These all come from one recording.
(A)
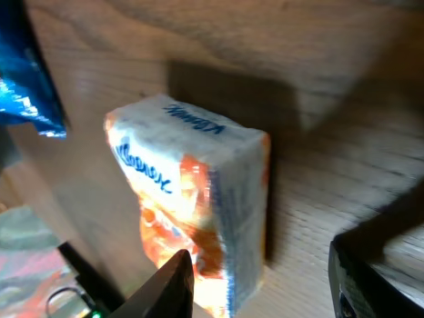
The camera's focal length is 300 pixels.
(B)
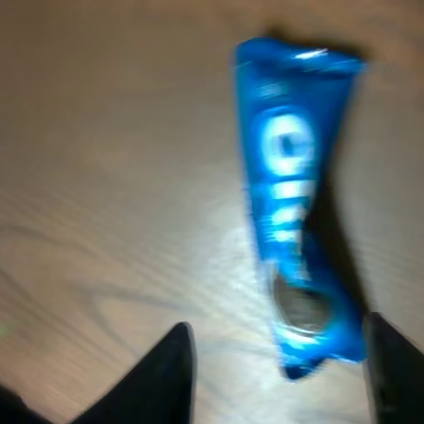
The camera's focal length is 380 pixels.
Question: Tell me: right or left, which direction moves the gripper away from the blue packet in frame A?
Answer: right

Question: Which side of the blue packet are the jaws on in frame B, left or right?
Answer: left

